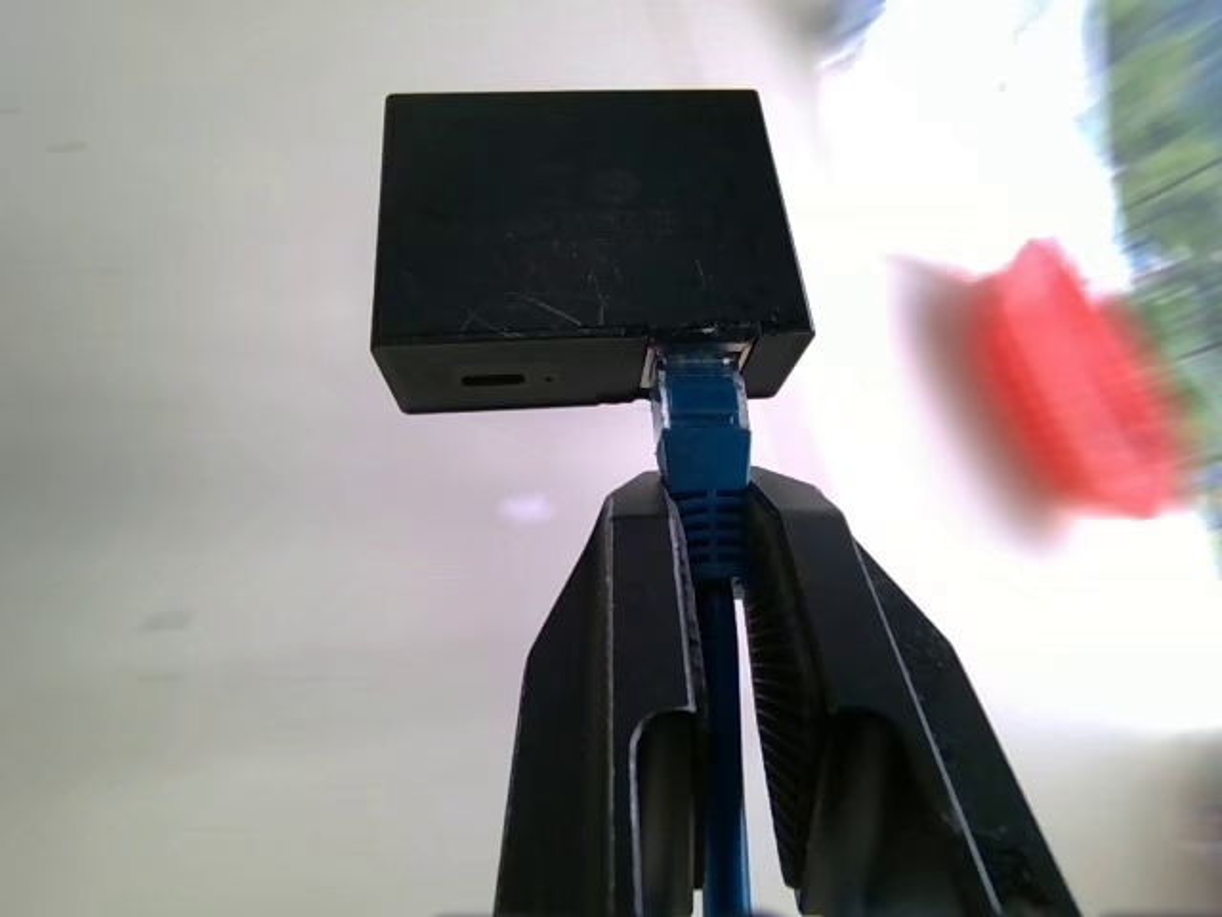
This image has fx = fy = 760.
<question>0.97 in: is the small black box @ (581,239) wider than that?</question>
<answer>Yes</answer>
